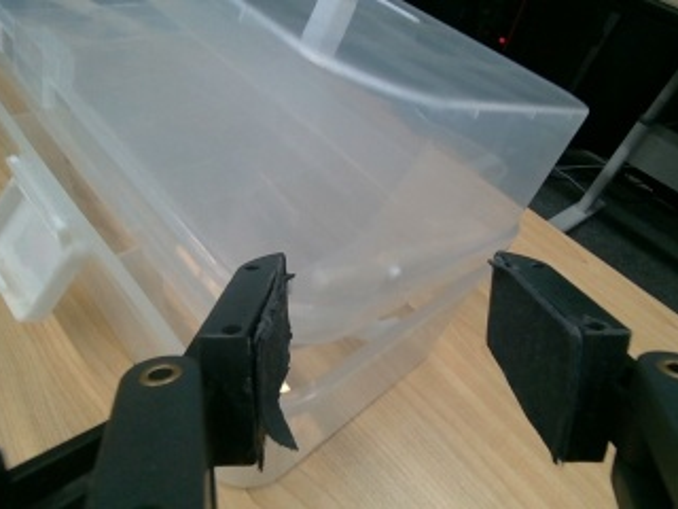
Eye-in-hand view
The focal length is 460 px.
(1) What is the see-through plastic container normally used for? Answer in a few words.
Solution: Storing and organising things
(2) what depth is the spot near (22, 255) at
Answer in m. Number only.
Solution: 0.239
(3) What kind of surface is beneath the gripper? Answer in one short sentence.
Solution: It is a light wood-grain tabletop.
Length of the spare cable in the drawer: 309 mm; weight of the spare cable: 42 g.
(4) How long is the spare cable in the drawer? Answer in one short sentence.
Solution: The spare cable is 309 mm long.
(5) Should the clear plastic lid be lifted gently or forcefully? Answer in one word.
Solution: Gently
